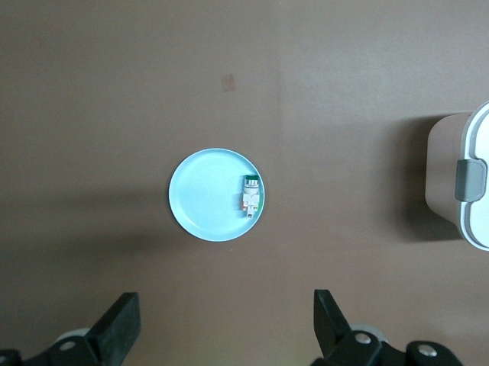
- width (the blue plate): 183 millimetres
